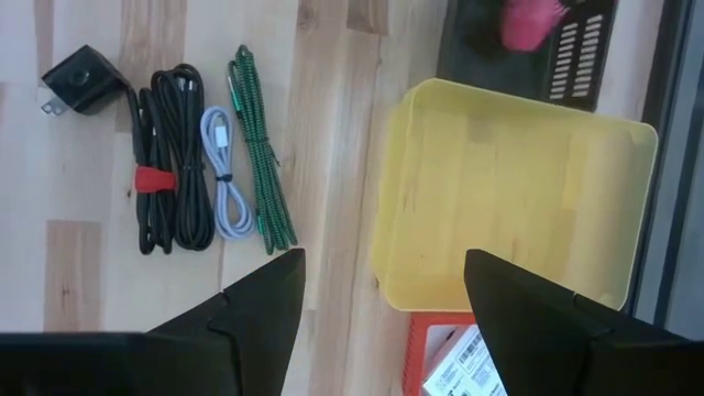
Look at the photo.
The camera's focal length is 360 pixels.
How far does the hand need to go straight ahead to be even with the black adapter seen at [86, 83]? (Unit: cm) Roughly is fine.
The approach-axis offset between the TCP and the black adapter seen at [86, 83] is 16 cm.
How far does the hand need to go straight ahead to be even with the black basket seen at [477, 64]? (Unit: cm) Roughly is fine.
The approach-axis offset between the TCP and the black basket seen at [477, 64] is 28 cm.
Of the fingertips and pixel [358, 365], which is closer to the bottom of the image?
Pixel [358, 365] is closer to the bottom edge than the fingertips.
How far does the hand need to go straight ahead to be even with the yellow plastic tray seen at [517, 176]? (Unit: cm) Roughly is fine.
The approach-axis offset between the TCP and the yellow plastic tray seen at [517, 176] is 27 cm.
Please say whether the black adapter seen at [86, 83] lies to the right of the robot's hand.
no
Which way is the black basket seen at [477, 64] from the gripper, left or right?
To bring the tool in line with the black basket seen at [477, 64], nudge it right.
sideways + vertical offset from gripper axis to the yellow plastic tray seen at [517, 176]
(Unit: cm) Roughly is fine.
The in-plane displacement from the gripper axis to the yellow plastic tray seen at [517, 176] amounts to 16 cm to the right and 5 cm down.
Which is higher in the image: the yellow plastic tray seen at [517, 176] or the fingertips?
In the image, the yellow plastic tray seen at [517, 176] appears higher than the fingertips.
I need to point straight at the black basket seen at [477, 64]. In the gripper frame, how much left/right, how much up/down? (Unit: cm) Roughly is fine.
In the end effector's frame, pointing the fingers straight at the black basket seen at [477, 64] calls for a shift of 11 cm to the right and 6 cm up.
